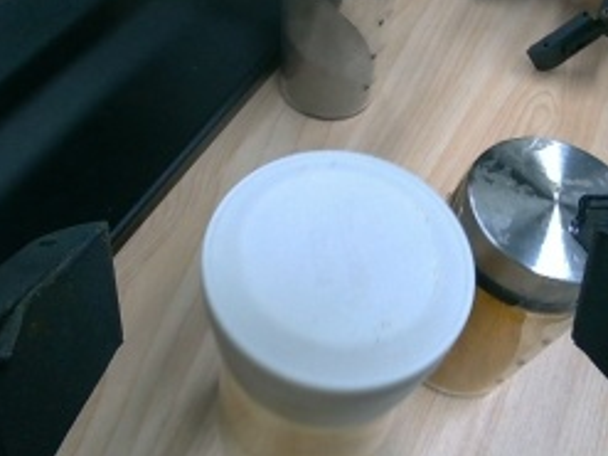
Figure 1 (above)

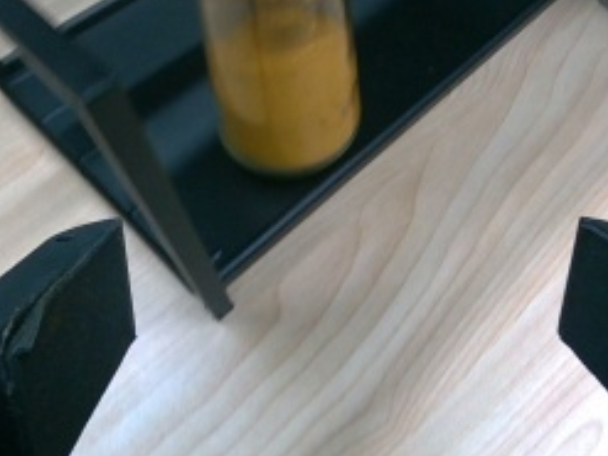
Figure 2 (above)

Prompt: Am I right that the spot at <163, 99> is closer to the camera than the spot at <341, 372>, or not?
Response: no

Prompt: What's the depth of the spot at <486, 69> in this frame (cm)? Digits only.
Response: 32.3

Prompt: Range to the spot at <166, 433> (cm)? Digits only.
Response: 22.6

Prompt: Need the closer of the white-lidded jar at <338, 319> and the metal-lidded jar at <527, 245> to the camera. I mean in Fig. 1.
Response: white-lidded jar

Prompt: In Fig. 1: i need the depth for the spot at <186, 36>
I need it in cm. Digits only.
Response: 36.3

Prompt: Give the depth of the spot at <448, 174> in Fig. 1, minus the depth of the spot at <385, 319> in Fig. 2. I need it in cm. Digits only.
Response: 7.4

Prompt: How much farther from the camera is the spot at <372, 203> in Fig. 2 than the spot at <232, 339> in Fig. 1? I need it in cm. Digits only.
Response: 17.3

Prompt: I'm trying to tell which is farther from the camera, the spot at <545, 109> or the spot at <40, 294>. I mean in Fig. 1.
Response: spot at <545, 109>

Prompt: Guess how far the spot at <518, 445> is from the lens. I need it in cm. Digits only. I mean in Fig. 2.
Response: 21.8

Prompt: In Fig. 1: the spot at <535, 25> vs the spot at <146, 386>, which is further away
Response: spot at <535, 25>

